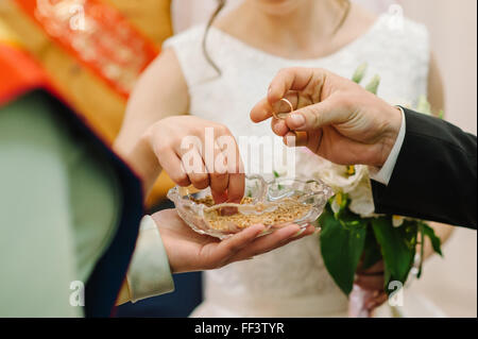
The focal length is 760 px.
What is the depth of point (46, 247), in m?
0.53
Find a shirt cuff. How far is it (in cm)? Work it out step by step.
Position in the image: (149, 265)
Edges: (148, 297), (150, 216)
Span in pixels = √((150 - 148)² + (297 - 216)²) = 81 px
Real span ≈ 8.7 cm
Depth = focal length · real span / span in pixels = 760 · 8.7 / 81 = 81.6 cm
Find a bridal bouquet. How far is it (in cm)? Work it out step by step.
Position in the image: (365, 224)
Edges: (357, 69), (387, 292)
Span in pixels = √((387 - 357)² + (292 - 69)²) = 225 px
Real span ≈ 28.6 cm
Depth = focal length · real span / span in pixels = 760 · 28.6 / 225 = 96.6 cm
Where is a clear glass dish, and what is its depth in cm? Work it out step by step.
Position in the image: (253, 205)
Edges: (178, 214), (331, 195)
Span in pixels = √((331 - 178)² + (214 - 195)²) = 154 px
Real span ≈ 16.8 cm
Depth = focal length · real span / span in pixels = 760 · 16.8 / 154 = 82.9 cm
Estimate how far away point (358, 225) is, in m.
0.95
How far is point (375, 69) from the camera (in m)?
1.15
